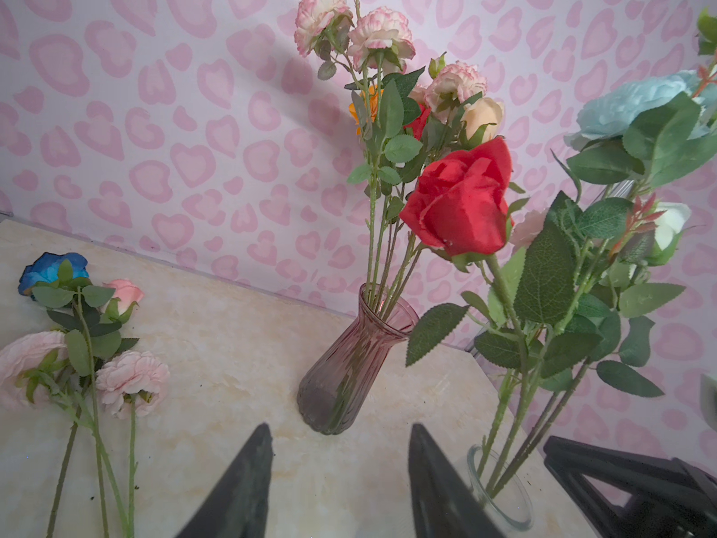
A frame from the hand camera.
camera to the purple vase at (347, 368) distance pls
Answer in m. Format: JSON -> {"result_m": 0.422}
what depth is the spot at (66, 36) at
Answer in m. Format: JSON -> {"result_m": 0.390}
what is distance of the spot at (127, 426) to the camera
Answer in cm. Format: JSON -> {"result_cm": 32.8}
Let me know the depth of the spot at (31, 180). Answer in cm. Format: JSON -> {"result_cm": 45.7}
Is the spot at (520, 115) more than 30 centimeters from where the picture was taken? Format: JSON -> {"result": true}
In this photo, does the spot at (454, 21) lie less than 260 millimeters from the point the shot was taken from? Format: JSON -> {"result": false}
